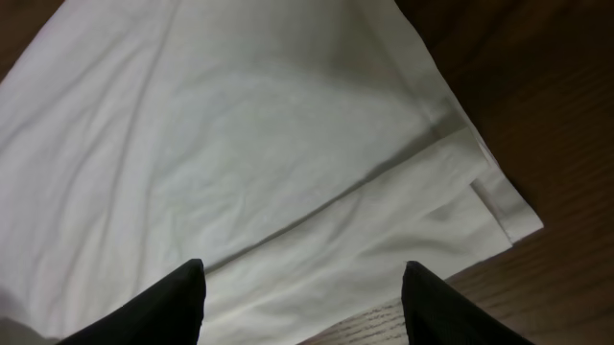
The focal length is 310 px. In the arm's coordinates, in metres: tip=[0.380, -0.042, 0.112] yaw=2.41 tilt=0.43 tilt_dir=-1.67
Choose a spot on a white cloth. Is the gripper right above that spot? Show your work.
White cloth: at (203, 113)
Where the gripper would land: (351, 208)
Offset right in the image: about -0.111 m
Offset up in the image: about 0.065 m
Image right, in the arm's axes = (cos(yaw), sin(yaw)) = (cos(2.41), sin(2.41)) = (-0.744, 0.668)
Image up, in the arm's axes = (-sin(yaw), cos(yaw)) = (-0.668, -0.744)
Move = offset right * image right + offset up * image up = -0.111 * (-0.744, 0.668) + 0.065 * (-0.668, -0.744) = (0.039, -0.123) m
Goal = tip + move = (0.380, -0.042) + (0.039, -0.123) = (0.419, -0.165) m
Length of the move = sqrt(0.039^2 + (-0.123)^2) = 0.129 m
Lined up (within 0.02 m)? 0.129 >= 0.02, so no
